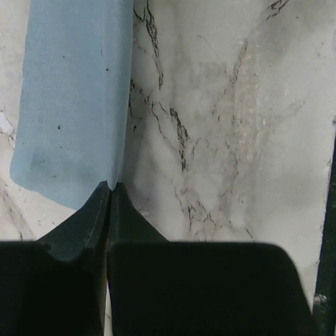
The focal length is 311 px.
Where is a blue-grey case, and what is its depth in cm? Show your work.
Position in the image: (77, 75)
Endpoints: (23, 73), (129, 85)
Apparent span = sqrt((129 - 23)**2 + (85 - 73)**2) = 107 px
Real span ~ 4.9 cm
Distance from the camera = focal length * real span / apparent span = 311 * 4.9 / 107 = 14.2 cm
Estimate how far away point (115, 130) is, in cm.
14.1
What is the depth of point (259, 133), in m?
0.139
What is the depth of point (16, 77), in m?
0.143
